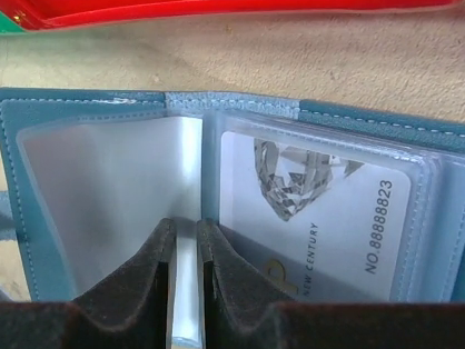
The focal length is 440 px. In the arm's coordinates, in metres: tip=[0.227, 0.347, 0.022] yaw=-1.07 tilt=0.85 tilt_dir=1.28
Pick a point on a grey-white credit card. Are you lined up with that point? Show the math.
Grey-white credit card: pixel (314, 212)
Spot straight below the gripper: (189, 227)
Error right in the image ≈ 0.046 m
Error up in the image ≈ 0.019 m
Image right, in the arm's axes = (cos(yaw), sin(yaw)) = (cos(-1.07), sin(-1.07)) = (0.480, -0.877)
Image up, in the arm's axes = (-sin(yaw), cos(yaw)) = (0.877, 0.480)
Move = error right × image right + error up × image up = 0.046 × (0.480, -0.877) + 0.019 × (0.877, 0.480) = (0.039, -0.031) m
Goal = tip + move = (0.227, 0.347) + (0.039, -0.031) = (0.266, 0.316) m
Length of the move = √(0.039² + (-0.031)²) = 0.050 m
Lined up (within 0.02 m)? 0.050 ≥ 0.02, so no
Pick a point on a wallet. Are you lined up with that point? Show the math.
Wallet: pixel (101, 165)
Spot straight below the gripper: (189, 227)
Error right in the image ≈ -0.025 m
Error up in the image ≈ 0.022 m
Image right, in the arm's axes = (cos(yaw), sin(yaw)) = (cos(-1.07), sin(-1.07)) = (0.480, -0.877)
Image up, in the arm's axes = (-sin(yaw), cos(yaw)) = (0.877, 0.480)
Move = error right × image right + error up × image up = -0.025 × (0.480, -0.877) + 0.022 × (0.877, 0.480) = (0.007, 0.032) m
Goal = tip + move = (0.227, 0.347) + (0.007, 0.032) = (0.234, 0.379) m
Length of the move = √(0.007² + 0.032²) = 0.033 m
Lined up (within 0.02 m)? 0.033 ≥ 0.02, so no
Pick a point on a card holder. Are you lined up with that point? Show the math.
Card holder: pixel (176, 148)
Spot straight below the gripper: (189, 227)
Error right in the image ≈ -0.004 m
Error up in the image ≈ 0.027 m
Image right, in the arm's axes = (cos(yaw), sin(yaw)) = (cos(-1.07), sin(-1.07)) = (0.480, -0.877)
Image up, in the arm's axes = (-sin(yaw), cos(yaw)) = (0.877, 0.480)
Move = error right × image right + error up × image up = -0.004 × (0.480, -0.877) + 0.027 × (0.877, 0.480) = (0.022, 0.016) m
Goal = tip + move = (0.227, 0.347) + (0.022, 0.016) = (0.249, 0.363) m
Length of the move = √(0.022² + 0.016²) = 0.027 m
Lined up (within 0.02 m)? 0.027 ≥ 0.02, so no
